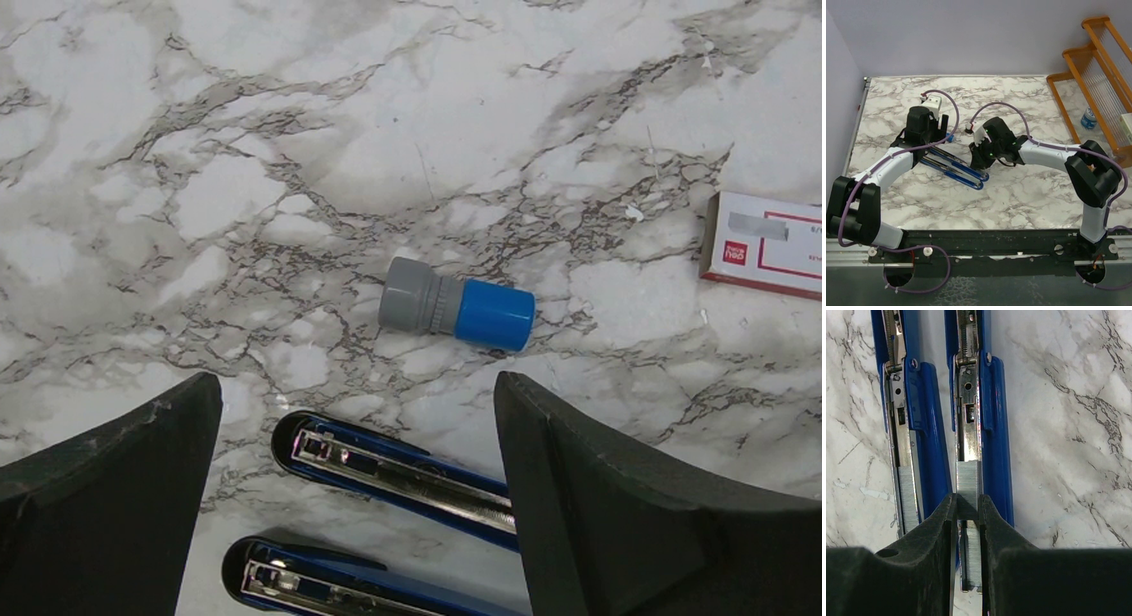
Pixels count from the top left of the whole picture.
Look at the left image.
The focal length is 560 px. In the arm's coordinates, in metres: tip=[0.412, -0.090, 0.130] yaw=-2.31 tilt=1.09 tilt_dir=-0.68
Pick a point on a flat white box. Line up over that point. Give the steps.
Flat white box: pixel (791, 246)
Where the gripper would land: (392, 406)
Gap right in the image ≈ 0.178 m
Gap up in the image ≈ 0.068 m
Image right, in the arm's axes = (cos(yaw), sin(yaw)) = (cos(-2.31), sin(-2.31)) = (-0.674, -0.739)
Image up, in the arm's axes = (-sin(yaw), cos(yaw)) = (0.739, -0.674)
Move = gap right × image right + gap up × image up = 0.178 × (-0.674, -0.739) + 0.068 × (0.739, -0.674) = (-0.070, -0.177) m
New position = tip + move = (0.412, -0.090) + (-0.070, -0.177) = (0.342, -0.267) m
Length of the move = √((-0.070)² + (-0.177)²) = 0.190 m
Already lined up (within 0.02 m)? 0.190 ≥ 0.02, so no
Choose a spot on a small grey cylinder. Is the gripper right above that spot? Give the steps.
Small grey cylinder: pixel (456, 305)
Where the gripper would land: (392, 406)
Gap right in the image ≈ 0.030 m
Gap up in the image ≈ 0.041 m
Image right, in the arm's axes = (cos(yaw), sin(yaw)) = (cos(-2.31), sin(-2.31)) = (-0.674, -0.739)
Image up, in the arm's axes = (-sin(yaw), cos(yaw)) = (0.739, -0.674)
Move = gap right × image right + gap up × image up = 0.030 × (-0.674, -0.739) + 0.041 × (0.739, -0.674) = (0.010, -0.050) m
New position = tip + move = (0.412, -0.090) + (0.010, -0.050) = (0.422, -0.140) m
Length of the move = √(0.010² + (-0.050)²) = 0.051 m
Lined up (within 0.02 m)? 0.051 ≥ 0.02, so no
